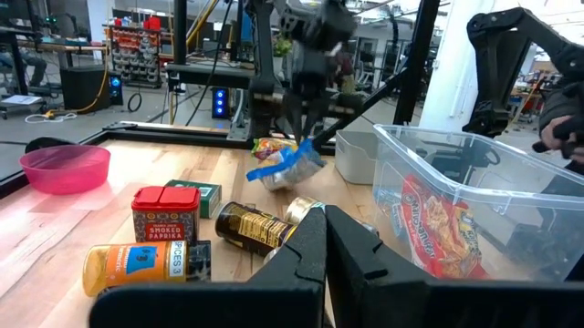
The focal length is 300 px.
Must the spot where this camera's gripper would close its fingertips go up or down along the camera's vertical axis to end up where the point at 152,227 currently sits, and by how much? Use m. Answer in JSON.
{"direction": "down", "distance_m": 0.044}

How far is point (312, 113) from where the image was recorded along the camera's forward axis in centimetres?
46.6

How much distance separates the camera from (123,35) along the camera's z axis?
3944 millimetres

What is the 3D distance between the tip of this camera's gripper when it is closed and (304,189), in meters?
0.466

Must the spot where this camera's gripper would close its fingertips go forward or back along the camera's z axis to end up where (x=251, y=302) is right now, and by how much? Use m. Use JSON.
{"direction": "back", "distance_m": 0.074}

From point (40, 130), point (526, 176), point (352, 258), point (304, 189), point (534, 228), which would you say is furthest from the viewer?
point (40, 130)

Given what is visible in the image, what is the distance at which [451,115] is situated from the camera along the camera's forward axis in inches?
126.49

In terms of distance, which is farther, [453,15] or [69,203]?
[453,15]

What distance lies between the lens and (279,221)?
0.343 metres

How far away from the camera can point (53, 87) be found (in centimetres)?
369.3

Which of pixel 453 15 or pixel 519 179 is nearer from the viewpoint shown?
pixel 519 179

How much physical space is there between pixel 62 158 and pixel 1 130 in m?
3.213

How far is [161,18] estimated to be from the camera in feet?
12.889

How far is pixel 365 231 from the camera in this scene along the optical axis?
0.267 feet

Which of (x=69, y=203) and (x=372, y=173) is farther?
(x=372, y=173)

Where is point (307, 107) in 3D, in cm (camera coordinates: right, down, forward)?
(2.0, -9.4, 46.4)

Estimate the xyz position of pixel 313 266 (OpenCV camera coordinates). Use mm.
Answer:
(4, 21, 63)

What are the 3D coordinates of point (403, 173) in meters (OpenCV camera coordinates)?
(0.137, 0.008, 0.370)

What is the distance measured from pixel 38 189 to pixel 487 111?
0.852m

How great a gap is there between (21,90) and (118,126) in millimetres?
3971

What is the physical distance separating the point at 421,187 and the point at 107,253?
32.4 centimetres

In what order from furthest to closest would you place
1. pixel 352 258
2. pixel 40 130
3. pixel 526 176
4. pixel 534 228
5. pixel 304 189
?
pixel 40 130 → pixel 304 189 → pixel 526 176 → pixel 534 228 → pixel 352 258

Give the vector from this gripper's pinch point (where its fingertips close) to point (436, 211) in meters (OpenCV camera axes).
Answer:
(0.132, 0.026, 0.185)

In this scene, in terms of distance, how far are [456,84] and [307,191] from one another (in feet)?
10.421

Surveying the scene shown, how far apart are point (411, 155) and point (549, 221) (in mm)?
135

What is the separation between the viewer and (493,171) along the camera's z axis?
43.4 centimetres

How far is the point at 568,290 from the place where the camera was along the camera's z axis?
0.115ft
